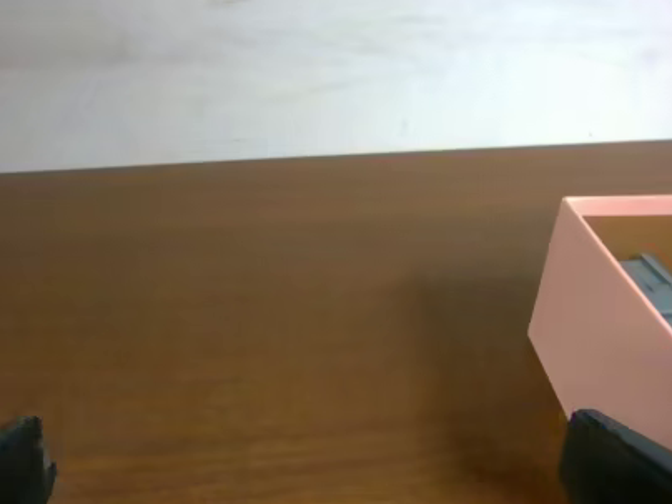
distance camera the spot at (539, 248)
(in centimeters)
Roughly 45.8 cm from the viewpoint.

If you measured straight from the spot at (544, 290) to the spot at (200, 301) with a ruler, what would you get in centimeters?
It comes to 23.9 cm.

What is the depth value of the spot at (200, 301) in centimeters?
Roughly 40.1 cm.

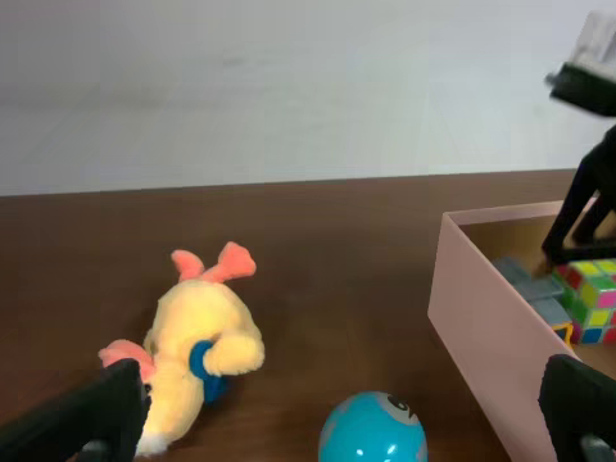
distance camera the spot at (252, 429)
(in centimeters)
Roughly 27.4 cm from the viewpoint.

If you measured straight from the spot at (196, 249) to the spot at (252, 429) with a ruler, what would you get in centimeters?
It comes to 24.3 cm.

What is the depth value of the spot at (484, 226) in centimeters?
Roughly 31.6 cm.

